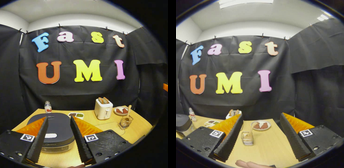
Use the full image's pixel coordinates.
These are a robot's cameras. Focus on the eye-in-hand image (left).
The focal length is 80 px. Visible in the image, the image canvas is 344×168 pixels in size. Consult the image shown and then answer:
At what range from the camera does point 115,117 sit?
2.011ft

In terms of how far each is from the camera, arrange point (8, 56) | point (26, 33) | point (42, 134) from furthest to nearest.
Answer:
1. point (26, 33)
2. point (8, 56)
3. point (42, 134)

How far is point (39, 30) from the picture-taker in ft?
2.36

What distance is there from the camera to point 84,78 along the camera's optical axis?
35.82 inches

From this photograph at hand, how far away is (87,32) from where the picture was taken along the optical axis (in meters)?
0.89

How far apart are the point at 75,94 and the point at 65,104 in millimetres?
197

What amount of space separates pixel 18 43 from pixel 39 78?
73.4cm

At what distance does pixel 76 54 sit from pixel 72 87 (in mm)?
474

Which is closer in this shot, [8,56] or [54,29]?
[8,56]

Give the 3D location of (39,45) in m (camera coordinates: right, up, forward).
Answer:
(-0.552, 0.622, 0.754)

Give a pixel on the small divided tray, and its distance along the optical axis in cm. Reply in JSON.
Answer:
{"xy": [76, 115], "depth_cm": 67.3}

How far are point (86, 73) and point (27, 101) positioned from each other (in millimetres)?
898

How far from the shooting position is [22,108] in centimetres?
67.6

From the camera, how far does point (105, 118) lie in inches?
22.71

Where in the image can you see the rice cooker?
(57, 130)

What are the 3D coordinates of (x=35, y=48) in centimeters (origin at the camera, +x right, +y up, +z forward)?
(-61.8, 57.4, 74.0)

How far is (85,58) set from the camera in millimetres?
904

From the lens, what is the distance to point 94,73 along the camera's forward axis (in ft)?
3.06

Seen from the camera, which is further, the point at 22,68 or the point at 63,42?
the point at 63,42
